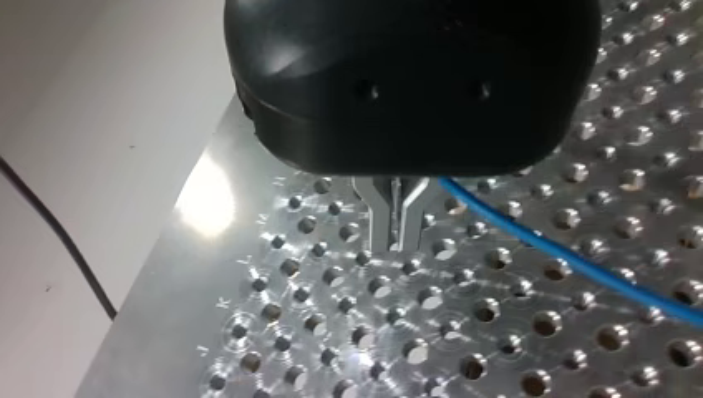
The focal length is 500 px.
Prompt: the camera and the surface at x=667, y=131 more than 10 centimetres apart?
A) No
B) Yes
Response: B) Yes

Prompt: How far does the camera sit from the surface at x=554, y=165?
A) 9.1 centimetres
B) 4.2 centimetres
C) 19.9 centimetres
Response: C) 19.9 centimetres

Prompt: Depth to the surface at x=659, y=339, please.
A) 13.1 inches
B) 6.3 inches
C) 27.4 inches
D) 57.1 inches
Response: B) 6.3 inches

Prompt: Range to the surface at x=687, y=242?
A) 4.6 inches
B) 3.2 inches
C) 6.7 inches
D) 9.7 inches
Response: C) 6.7 inches

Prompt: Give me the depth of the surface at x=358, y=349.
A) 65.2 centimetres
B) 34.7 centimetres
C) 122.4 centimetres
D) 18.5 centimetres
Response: D) 18.5 centimetres

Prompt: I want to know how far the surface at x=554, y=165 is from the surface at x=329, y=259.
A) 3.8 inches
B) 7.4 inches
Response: A) 3.8 inches

